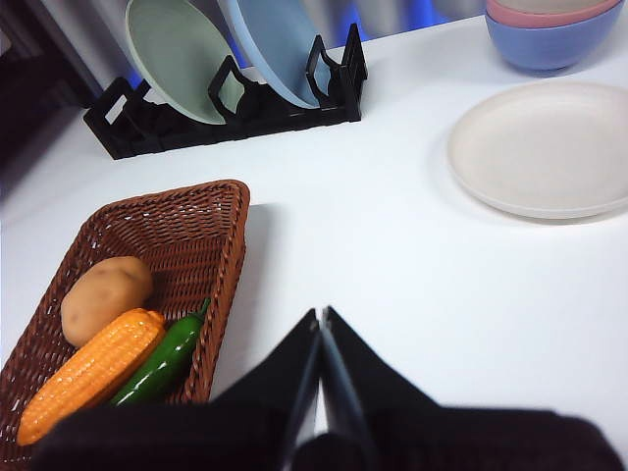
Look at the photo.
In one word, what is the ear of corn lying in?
Basket
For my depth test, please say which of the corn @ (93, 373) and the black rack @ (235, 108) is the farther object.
black rack
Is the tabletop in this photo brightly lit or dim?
The tabletop is brightly lit.
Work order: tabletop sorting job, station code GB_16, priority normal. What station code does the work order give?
The work order gives the station code GB_16.
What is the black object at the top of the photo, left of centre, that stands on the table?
It is a dish rack.
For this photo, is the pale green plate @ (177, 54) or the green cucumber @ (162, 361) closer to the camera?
green cucumber
